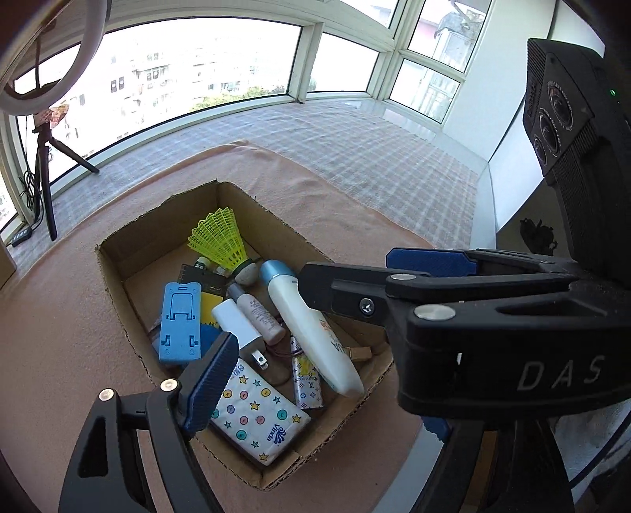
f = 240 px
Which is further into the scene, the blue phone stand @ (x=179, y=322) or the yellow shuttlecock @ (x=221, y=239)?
The yellow shuttlecock

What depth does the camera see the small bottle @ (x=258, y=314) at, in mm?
About 210 mm

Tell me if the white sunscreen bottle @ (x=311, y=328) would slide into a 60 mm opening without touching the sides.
Yes

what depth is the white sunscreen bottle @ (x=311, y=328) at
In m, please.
About 0.175 m

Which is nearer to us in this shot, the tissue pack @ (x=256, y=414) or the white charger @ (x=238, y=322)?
The tissue pack

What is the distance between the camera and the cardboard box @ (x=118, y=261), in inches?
About 7.8 in

